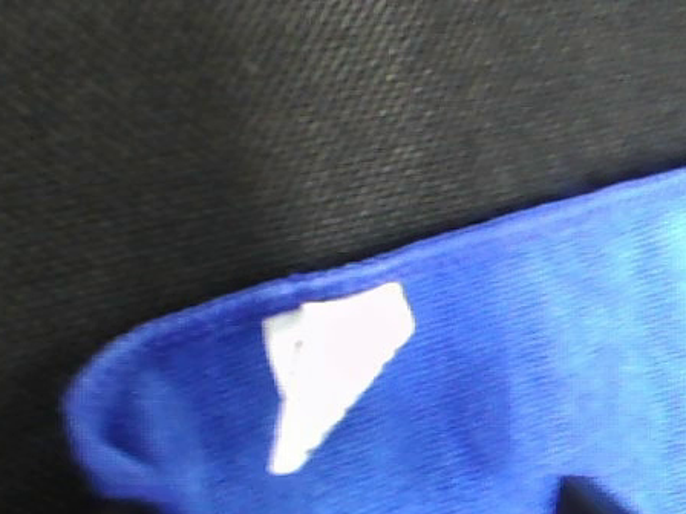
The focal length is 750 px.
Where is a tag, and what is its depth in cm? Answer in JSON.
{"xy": [329, 348], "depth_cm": 12.6}
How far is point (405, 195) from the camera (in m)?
0.131
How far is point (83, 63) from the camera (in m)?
0.111
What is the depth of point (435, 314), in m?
0.133
